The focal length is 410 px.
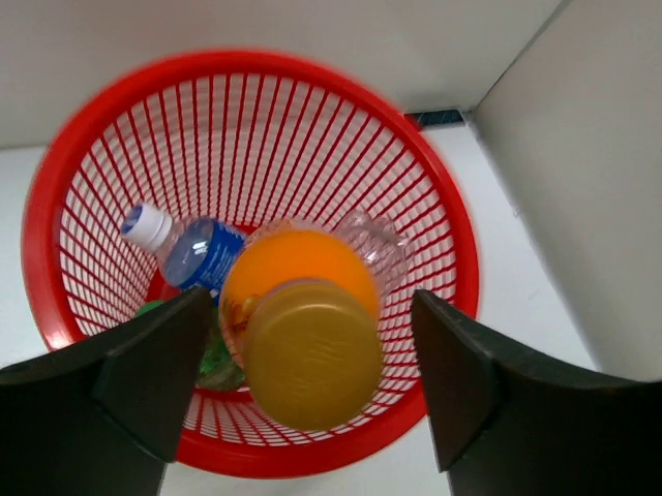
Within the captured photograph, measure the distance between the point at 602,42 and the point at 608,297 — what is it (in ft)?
1.045

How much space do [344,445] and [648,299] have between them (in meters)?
0.469

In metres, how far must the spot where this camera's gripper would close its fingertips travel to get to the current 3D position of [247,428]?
0.118

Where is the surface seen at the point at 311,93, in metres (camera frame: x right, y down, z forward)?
(-0.009, -0.133, 0.340)

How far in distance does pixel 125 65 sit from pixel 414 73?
1.213 ft

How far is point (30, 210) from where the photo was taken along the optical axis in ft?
0.647

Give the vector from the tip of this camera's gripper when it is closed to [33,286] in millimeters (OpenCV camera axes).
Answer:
(-130, 0, 38)

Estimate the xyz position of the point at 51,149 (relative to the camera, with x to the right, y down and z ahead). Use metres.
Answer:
(-0.143, -0.054, 0.211)

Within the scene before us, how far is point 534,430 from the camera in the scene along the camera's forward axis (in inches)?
2.49

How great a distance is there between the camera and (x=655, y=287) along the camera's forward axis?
0.475 m

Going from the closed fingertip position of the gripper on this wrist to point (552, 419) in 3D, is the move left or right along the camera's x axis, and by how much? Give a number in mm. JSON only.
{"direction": "right", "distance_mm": 38}

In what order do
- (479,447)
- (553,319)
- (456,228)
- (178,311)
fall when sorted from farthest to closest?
(553,319)
(456,228)
(178,311)
(479,447)

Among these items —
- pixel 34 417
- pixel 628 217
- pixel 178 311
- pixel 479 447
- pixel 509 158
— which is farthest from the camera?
pixel 509 158

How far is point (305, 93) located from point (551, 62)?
41.1 cm

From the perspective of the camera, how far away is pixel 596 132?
513 millimetres

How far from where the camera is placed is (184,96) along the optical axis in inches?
11.63

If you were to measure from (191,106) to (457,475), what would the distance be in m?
0.294

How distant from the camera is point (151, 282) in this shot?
0.362 metres

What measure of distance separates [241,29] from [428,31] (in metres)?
0.239

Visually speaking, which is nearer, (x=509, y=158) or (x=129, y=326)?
(x=129, y=326)

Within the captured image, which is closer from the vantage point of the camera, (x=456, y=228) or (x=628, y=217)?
(x=456, y=228)

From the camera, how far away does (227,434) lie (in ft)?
0.694

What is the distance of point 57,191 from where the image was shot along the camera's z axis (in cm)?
20.5

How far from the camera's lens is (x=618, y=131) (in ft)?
1.606

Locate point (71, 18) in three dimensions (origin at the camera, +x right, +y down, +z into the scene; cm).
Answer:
(-21.7, -20.3, 34.7)

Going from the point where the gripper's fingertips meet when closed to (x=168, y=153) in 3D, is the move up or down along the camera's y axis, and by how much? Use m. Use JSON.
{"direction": "up", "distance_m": 0.095}

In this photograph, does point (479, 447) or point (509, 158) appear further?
point (509, 158)
